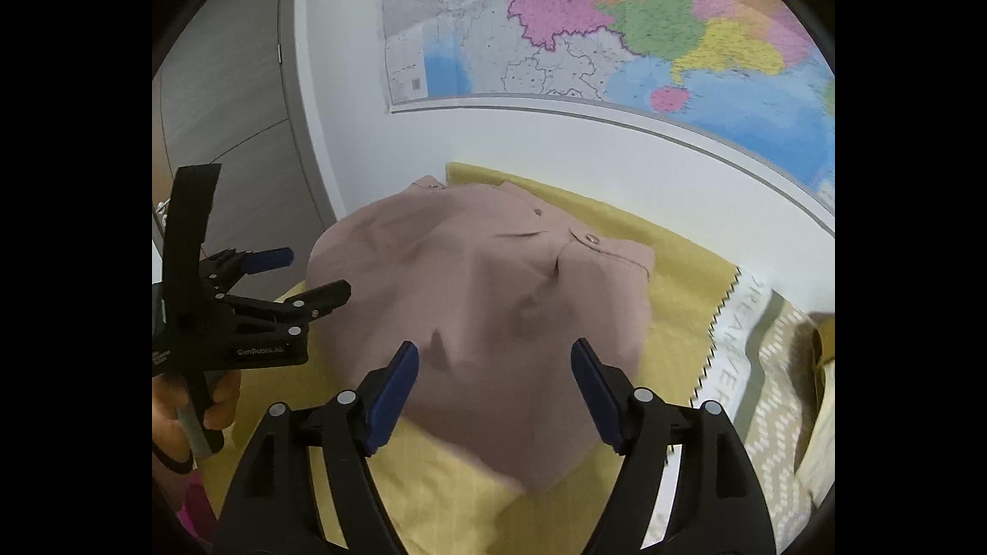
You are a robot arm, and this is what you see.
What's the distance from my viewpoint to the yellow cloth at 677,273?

Approximately 22.4cm

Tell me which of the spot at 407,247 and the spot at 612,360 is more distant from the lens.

The spot at 407,247

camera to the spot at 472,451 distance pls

Approximately 12.4cm

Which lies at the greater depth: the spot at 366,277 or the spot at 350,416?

The spot at 366,277

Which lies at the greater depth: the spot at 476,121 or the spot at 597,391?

The spot at 476,121

